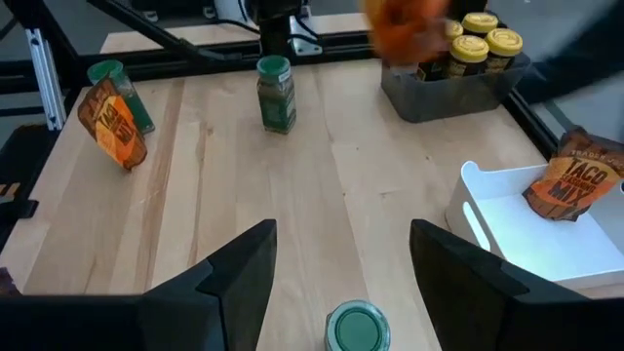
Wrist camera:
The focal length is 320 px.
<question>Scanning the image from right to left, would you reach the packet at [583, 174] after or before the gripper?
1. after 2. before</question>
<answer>2</answer>
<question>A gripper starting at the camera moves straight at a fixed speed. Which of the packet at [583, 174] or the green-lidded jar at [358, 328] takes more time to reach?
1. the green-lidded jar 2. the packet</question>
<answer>2</answer>
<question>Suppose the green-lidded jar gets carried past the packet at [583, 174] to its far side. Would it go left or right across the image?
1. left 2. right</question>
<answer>2</answer>
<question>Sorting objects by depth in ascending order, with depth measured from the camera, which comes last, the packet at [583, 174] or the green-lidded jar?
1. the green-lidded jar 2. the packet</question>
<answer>2</answer>
